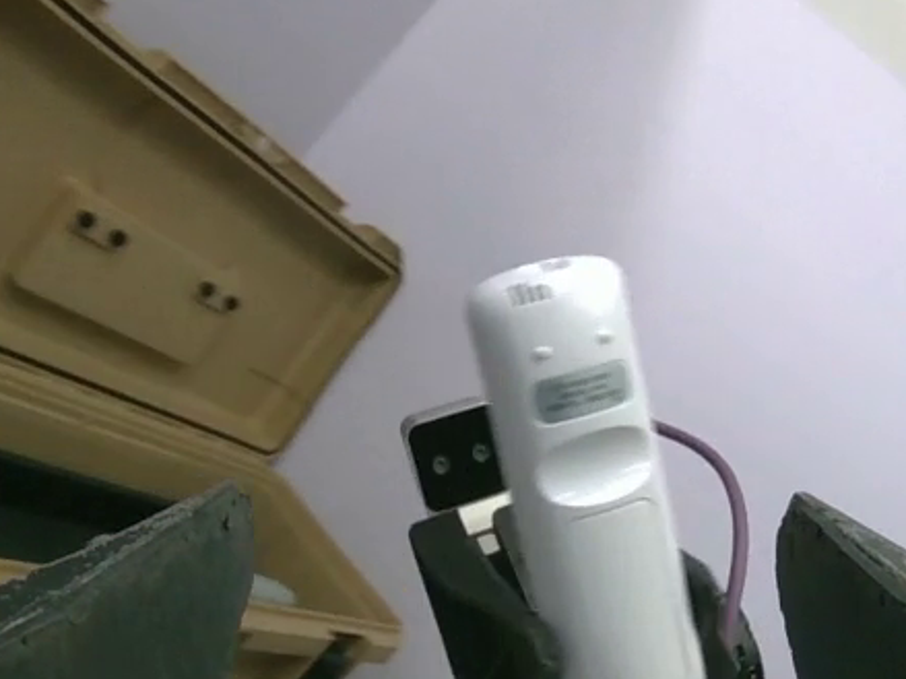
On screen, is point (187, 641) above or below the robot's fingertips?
below
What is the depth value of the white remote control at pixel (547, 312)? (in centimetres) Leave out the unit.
23.8
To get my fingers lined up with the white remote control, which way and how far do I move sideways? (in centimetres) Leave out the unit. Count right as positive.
+0.5
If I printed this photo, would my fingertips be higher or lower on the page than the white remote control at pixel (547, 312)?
lower
